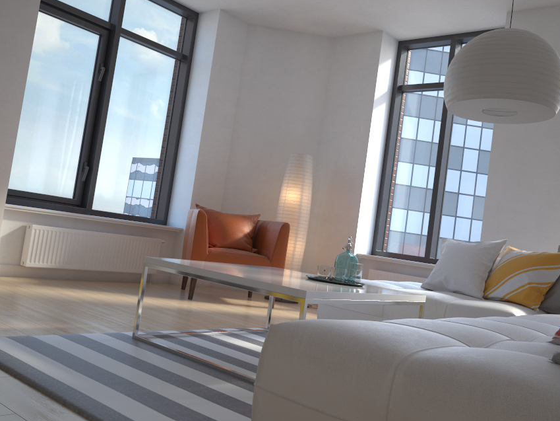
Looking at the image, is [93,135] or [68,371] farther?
[93,135]

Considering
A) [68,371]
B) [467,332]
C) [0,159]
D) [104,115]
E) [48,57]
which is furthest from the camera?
[104,115]

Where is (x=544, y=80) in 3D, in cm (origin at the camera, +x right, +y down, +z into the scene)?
(127, -62, 284)

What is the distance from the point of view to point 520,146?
5210mm

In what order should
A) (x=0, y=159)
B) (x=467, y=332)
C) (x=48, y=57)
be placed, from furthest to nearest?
1. (x=48, y=57)
2. (x=0, y=159)
3. (x=467, y=332)

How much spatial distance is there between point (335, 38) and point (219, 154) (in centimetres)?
189

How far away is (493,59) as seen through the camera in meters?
2.87

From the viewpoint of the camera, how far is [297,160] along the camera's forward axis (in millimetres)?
6116

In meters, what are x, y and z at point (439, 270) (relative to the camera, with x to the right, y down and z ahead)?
(1.16, 0.43, 4.29)

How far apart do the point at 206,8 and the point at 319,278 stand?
4.20 metres

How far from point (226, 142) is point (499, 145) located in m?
2.83

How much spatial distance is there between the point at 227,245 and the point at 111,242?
1.11 m

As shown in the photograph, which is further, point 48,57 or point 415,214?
point 415,214

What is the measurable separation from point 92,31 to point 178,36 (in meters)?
1.09

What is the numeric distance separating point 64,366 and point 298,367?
124 centimetres

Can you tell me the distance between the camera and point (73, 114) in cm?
555

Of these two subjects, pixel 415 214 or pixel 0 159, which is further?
pixel 415 214

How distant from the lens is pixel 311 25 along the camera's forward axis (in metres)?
6.40

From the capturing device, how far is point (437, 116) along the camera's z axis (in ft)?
20.5

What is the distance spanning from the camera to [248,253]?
533cm

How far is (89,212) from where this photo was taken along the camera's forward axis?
5630 millimetres

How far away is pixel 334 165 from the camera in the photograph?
646cm

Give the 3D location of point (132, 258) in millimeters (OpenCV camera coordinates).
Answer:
(-1446, 464, 5699)
